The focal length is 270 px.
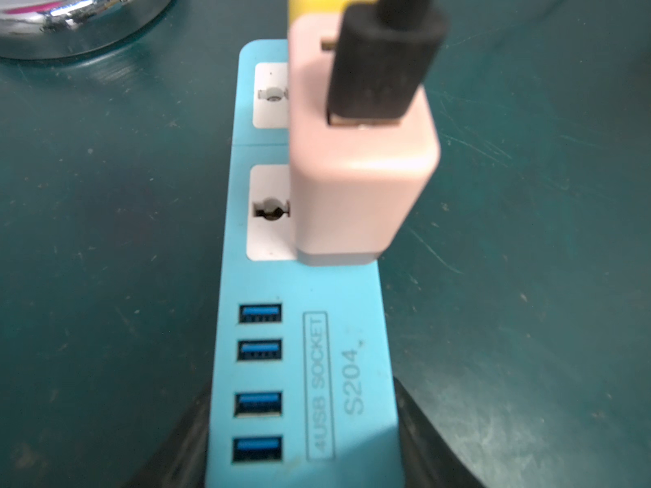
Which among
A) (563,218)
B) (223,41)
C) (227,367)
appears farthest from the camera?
(223,41)

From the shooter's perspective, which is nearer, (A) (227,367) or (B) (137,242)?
(A) (227,367)

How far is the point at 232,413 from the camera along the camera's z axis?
0.066 meters

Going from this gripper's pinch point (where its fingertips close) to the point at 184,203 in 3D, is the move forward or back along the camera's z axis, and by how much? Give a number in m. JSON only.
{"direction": "forward", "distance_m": 0.021}

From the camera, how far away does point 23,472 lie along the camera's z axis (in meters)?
0.080

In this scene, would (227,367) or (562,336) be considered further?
(562,336)

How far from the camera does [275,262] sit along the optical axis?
0.258 ft

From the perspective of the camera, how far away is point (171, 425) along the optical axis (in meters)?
0.089

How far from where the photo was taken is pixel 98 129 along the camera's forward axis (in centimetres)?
12.8

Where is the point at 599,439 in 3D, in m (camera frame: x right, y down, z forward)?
(0.091, 0.061, 0.099)

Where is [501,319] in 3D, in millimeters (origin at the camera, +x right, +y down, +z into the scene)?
(66, 27, 110)

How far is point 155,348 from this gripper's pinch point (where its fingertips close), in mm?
57

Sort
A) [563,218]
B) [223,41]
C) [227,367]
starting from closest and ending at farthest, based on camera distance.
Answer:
[227,367] < [563,218] < [223,41]

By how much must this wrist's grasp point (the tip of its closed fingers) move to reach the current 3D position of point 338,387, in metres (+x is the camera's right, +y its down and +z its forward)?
(0.010, -0.015, -0.026)

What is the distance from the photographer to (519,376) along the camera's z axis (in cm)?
10.3

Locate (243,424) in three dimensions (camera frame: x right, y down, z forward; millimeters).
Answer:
(-20, 41, 65)

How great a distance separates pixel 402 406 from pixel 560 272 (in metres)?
0.089

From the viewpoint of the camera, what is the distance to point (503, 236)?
123 mm

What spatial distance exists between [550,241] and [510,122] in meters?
0.061

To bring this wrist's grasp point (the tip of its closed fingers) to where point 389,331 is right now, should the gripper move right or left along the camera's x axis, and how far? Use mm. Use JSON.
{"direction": "right", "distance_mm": 30}

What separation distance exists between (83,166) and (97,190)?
0.052 feet

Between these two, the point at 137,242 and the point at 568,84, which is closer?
the point at 137,242

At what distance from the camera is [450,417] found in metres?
0.096

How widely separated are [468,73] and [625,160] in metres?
0.084

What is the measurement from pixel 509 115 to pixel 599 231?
0.065m

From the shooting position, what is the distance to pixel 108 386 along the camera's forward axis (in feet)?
0.298

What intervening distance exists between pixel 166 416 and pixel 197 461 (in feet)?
0.108
